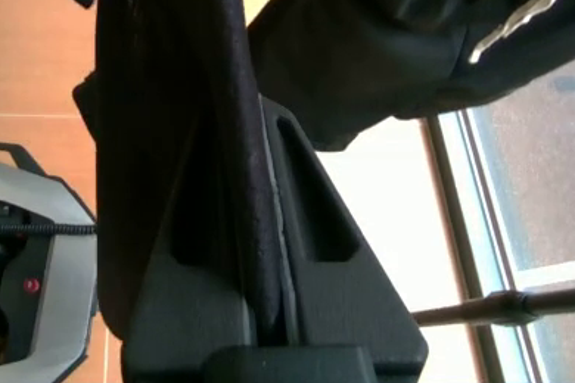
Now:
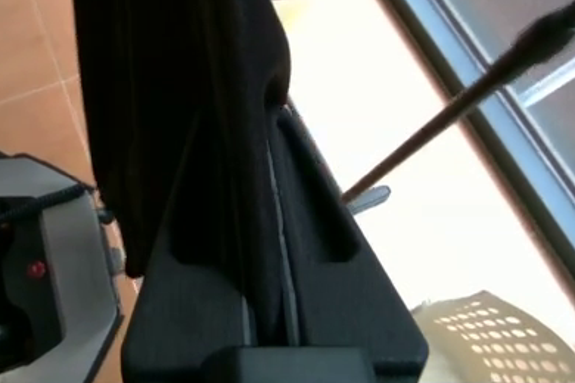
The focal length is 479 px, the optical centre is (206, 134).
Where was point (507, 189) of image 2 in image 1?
[480, 371]
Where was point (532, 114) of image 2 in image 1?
hidden
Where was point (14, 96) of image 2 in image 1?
[70, 115]
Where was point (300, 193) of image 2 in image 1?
on the gripper
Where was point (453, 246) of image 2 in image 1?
out of view
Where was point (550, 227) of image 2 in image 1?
out of view
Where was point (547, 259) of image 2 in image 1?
out of view
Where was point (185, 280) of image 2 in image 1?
on the gripper
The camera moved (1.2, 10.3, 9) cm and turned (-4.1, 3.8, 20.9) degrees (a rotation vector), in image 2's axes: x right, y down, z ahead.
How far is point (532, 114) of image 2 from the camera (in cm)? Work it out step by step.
Same point in image 1: hidden, so can't triangulate
Estimated depth: about 119.8 cm
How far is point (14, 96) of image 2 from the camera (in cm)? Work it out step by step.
Same point in image 1: (70, 115)
Lens distortion: small
Without the rotation = (70, 115) rotated by (4.1, -3.8, -20.9) degrees = (31, 137)
Parallax in y = 137 - 96 = 41 px
Pixels from centre = 137 - 134 = 3 px
Depth = (focal length * move down - pixels from centre * move ahead) / parallax = (479 * 10.3 - 3 * 9) / 41 = (4933.7 - 27) / 41 = 4906.7 / 41 = 119.7 cm
